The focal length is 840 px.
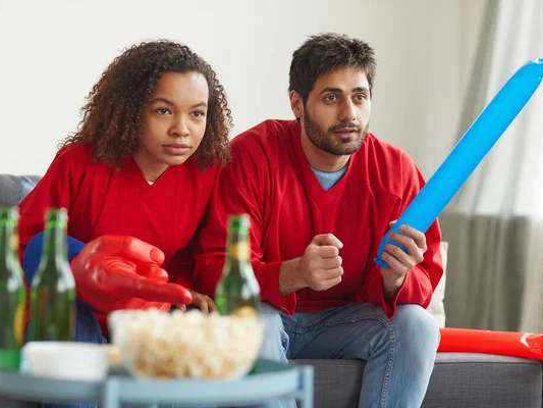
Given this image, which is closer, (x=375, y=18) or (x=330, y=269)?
(x=330, y=269)

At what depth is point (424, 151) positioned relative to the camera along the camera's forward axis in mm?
3638

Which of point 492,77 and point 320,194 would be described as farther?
point 492,77

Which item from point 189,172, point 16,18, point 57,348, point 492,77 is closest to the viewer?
point 57,348

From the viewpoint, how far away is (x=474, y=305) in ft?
10.9

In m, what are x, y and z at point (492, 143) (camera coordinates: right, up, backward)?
(0.44, 0.12, -1.69)

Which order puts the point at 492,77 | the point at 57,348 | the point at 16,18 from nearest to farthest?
1. the point at 57,348
2. the point at 16,18
3. the point at 492,77

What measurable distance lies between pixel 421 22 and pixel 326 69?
1.68 metres

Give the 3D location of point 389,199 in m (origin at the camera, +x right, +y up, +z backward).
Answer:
(0.29, 0.01, -2.04)

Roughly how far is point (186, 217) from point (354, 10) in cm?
186

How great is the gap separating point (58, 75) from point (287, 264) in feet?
4.71

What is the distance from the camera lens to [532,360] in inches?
83.3

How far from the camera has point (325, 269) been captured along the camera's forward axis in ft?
5.59

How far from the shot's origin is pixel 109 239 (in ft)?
4.38

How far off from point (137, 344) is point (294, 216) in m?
1.06

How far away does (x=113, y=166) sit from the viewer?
1866 mm

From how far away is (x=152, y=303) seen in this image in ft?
4.85

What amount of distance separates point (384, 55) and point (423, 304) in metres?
1.82

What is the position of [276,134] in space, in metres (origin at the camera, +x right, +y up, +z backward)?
(0.01, 0.18, -2.16)

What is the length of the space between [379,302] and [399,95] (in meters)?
1.82

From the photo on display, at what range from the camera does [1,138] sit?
9.12 feet

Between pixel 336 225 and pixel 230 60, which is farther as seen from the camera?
pixel 230 60

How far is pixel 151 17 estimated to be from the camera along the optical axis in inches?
120
